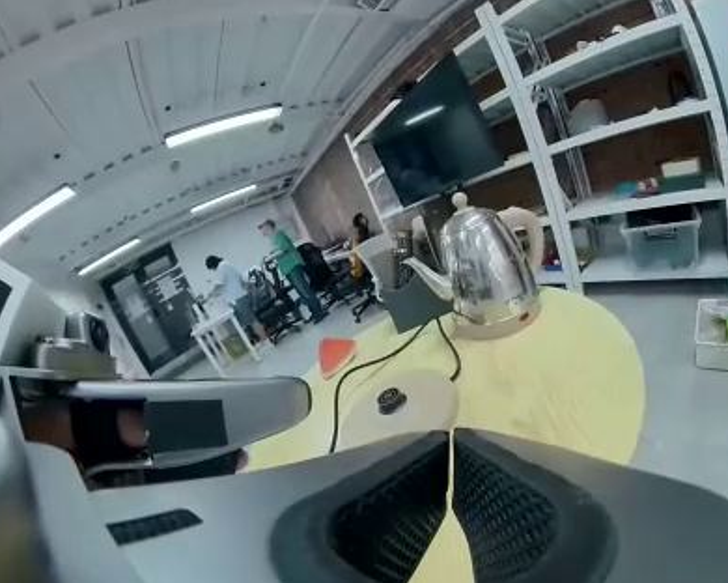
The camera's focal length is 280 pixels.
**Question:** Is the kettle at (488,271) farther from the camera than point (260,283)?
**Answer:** no

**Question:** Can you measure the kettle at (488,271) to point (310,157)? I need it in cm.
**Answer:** Roughly 550.0cm in a straight line.

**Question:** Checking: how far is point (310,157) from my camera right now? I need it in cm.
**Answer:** Looks like 515.3cm.

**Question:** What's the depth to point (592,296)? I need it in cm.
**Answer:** 145.0cm from the camera.

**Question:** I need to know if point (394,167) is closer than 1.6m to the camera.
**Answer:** no

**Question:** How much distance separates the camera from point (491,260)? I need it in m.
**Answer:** Around 0.375m.

